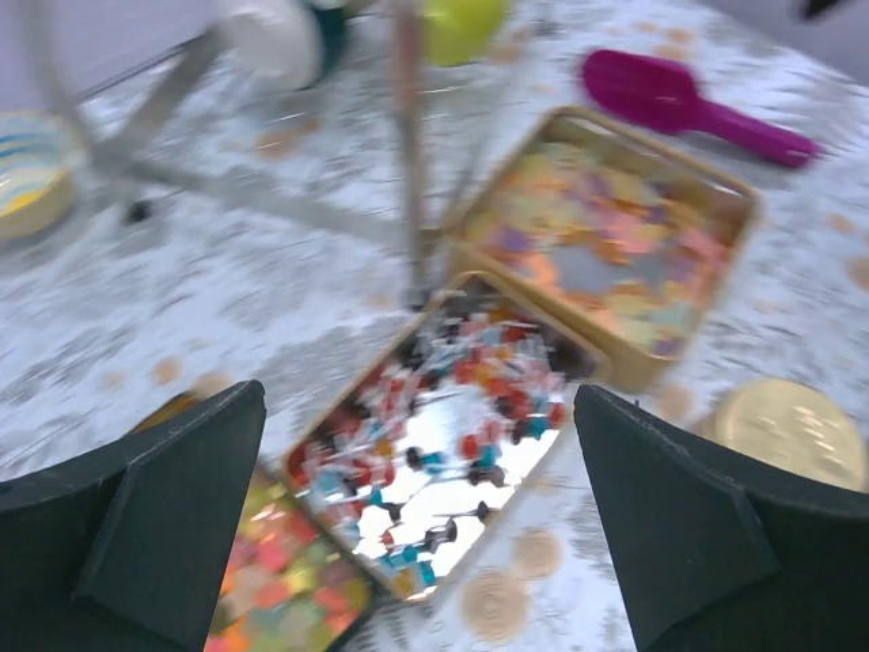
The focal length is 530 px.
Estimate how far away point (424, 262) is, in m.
0.38
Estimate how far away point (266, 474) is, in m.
0.34
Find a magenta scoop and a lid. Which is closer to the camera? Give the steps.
Magenta scoop: pixel (649, 91), depth ≈ 48.6 cm
Lid: pixel (777, 421), depth ≈ 31.0 cm
Comparison: 31.0 < 48.6
Closer to the camera: lid
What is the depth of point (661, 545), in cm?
9.7
